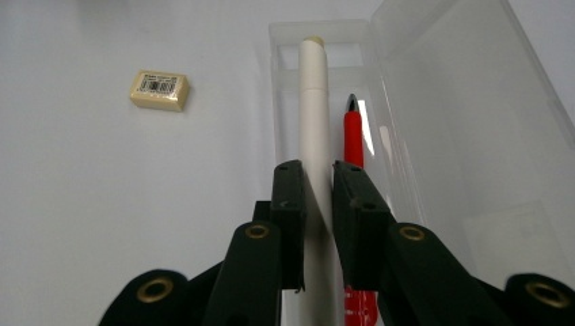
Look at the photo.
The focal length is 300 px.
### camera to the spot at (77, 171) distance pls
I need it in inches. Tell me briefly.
The camera sees the spot at (77, 171) at a depth of 7.1 inches.

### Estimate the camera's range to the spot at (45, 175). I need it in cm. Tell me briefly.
The depth of the spot at (45, 175) is 17.8 centimetres.

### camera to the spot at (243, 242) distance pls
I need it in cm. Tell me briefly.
The camera sees the spot at (243, 242) at a depth of 6.5 centimetres.

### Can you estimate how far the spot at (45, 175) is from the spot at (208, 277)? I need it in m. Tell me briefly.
The straight-line distance between the spot at (208, 277) and the spot at (45, 175) is 0.174 metres.

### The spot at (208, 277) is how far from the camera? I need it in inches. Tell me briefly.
The spot at (208, 277) sits 2.5 inches from the camera.

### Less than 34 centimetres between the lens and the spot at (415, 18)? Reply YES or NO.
YES

